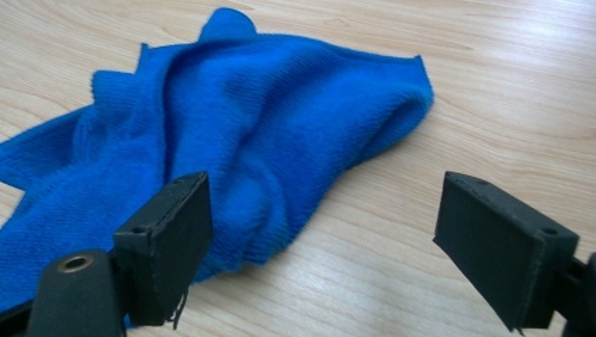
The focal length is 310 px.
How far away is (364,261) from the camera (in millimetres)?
137

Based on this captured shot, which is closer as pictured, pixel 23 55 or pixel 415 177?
pixel 415 177

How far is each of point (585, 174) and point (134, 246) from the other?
20.9 centimetres

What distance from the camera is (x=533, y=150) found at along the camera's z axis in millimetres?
169

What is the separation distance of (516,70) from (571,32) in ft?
0.232

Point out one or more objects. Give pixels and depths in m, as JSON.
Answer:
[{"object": "cloth", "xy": [231, 141], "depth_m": 0.142}]

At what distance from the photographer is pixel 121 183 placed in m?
0.131

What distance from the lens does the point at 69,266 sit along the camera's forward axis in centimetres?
6.0

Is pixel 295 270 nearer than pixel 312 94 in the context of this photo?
Yes

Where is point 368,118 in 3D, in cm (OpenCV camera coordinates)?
(3.5, -2.4, 15.0)

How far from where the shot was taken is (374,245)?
141 millimetres

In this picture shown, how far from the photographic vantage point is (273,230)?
0.131m

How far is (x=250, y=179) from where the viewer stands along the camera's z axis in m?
0.142

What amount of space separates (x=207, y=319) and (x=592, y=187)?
0.197 metres

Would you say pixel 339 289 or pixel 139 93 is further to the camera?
pixel 139 93

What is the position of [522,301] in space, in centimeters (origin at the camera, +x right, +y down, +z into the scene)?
(4.8, 2.9, 6.5)

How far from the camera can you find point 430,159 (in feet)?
0.549

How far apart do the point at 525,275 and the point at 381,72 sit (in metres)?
0.147
